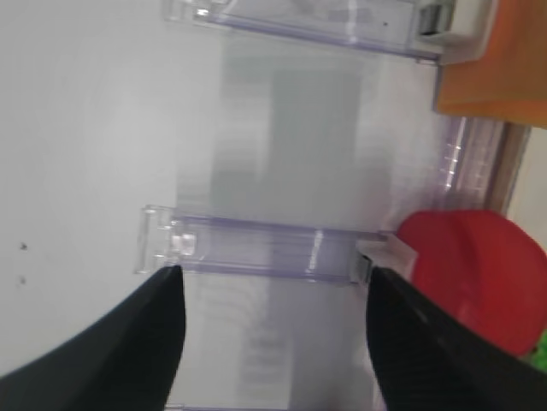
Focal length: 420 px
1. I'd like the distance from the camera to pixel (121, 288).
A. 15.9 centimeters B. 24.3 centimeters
B.
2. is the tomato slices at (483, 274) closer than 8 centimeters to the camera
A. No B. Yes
A.
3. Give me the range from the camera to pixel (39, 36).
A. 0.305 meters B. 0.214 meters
B.
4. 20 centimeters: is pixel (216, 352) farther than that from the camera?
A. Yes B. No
A.
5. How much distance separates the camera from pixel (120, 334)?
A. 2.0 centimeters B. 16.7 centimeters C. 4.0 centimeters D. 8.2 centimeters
D.
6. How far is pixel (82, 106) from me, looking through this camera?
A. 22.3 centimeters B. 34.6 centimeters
A.
